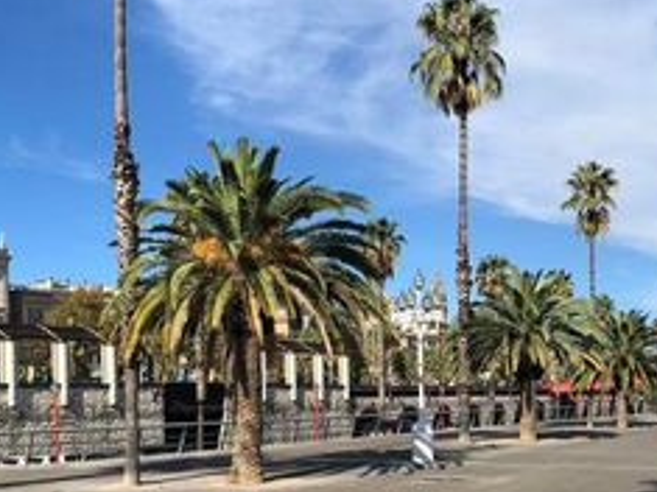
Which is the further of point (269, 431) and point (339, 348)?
point (269, 431)

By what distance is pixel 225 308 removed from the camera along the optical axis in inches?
1063

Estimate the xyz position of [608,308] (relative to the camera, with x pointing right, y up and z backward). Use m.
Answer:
(15.38, -3.49, -69.81)

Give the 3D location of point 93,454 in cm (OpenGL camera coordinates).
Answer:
(-669, -605, -3917)

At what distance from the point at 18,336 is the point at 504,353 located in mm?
22330

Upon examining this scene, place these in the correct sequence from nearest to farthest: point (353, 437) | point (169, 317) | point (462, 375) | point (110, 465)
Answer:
point (169, 317) < point (110, 465) < point (462, 375) < point (353, 437)

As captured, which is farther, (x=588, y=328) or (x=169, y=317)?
(x=588, y=328)

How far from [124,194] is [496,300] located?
27289 mm

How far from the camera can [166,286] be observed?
1053 inches

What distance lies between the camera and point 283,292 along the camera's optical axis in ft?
88.8

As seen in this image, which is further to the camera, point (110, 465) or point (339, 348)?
point (110, 465)

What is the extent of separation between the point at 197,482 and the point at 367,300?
526 cm

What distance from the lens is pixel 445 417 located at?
251ft

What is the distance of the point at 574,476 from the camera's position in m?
29.9

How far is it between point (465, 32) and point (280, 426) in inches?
667

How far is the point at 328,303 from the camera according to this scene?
28.0m

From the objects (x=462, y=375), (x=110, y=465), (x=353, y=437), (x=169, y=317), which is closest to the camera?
(x=169, y=317)

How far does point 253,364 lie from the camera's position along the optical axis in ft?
91.5

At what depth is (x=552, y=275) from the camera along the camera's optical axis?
5373cm

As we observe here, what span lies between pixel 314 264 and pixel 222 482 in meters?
5.02

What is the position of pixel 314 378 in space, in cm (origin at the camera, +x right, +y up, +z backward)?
(-66, -770, -7600)

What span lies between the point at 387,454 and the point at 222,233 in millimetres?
15441

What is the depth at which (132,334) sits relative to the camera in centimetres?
2731
